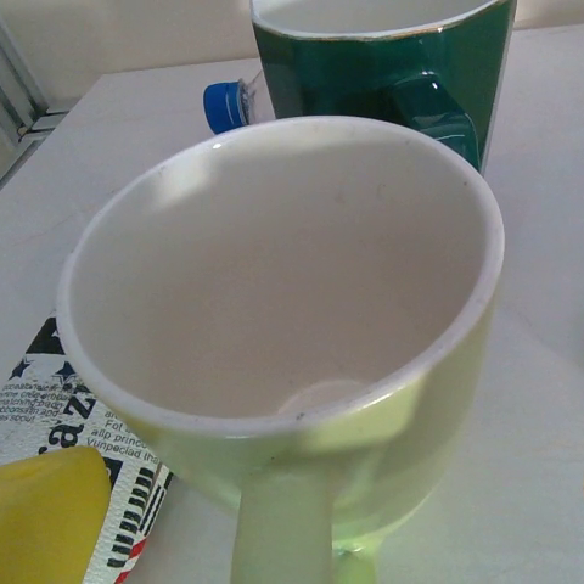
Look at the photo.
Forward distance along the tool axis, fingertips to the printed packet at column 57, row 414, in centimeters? 4.5
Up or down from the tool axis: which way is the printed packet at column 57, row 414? down
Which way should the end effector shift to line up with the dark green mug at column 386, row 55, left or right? right
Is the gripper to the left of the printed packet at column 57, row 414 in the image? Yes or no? no
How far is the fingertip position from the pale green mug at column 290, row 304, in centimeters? 6.1
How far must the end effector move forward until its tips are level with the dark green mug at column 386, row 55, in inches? 2.8
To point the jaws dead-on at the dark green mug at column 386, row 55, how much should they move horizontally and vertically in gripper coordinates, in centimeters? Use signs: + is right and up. [1.1, 7.4]
